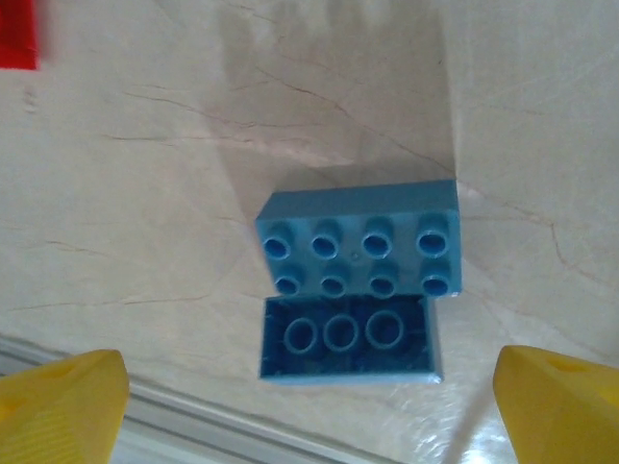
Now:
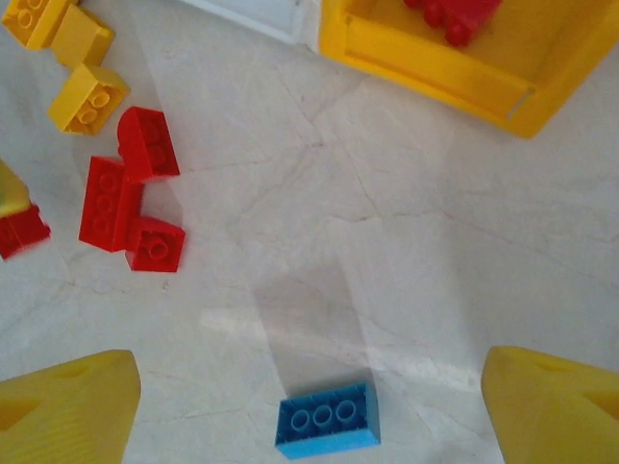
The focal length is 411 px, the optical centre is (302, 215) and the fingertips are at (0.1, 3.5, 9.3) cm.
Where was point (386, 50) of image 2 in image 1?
out of view
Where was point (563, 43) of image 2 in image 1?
out of view
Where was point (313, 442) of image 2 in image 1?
[326, 378]
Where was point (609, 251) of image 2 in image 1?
out of view
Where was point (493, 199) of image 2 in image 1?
out of view
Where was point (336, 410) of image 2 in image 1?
[365, 326]
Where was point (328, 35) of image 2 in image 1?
out of view
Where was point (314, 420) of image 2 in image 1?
[326, 339]
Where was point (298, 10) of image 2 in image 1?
out of view
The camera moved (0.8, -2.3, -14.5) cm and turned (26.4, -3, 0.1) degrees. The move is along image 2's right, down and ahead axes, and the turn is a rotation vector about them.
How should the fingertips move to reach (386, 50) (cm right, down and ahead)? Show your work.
Same point in image 1: out of view, so can't triangulate
Depth by eye ≈ 20.5 cm
Right of the camera = (x - centre x) * depth / focal length = (386 - 302) * 20.5 / 411 = 4.2 cm
Down from the camera = (y - centre y) * depth / focal length = (50 - 215) * 20.5 / 411 = -8.2 cm
Offset = (right, down, depth) - fingertips = (4.2, -8.2, 20.5) - (0.1, 3.5, 9.3) = (4.1, -11.7, 11.2) cm
If I closed now, would that point be between the fingertips? no
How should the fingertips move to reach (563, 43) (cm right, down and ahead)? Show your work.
Same point in image 1: out of view, so can't triangulate
Depth by eye ≈ 19.1 cm
Right of the camera ≈ 12.3 cm
Down from the camera ≈ -8.1 cm
Offset = (right, down, depth) - fingertips = (12.3, -8.1, 19.1) - (0.1, 3.5, 9.3) = (12.2, -11.6, 9.8) cm
If I closed now, would that point be between the fingertips? no
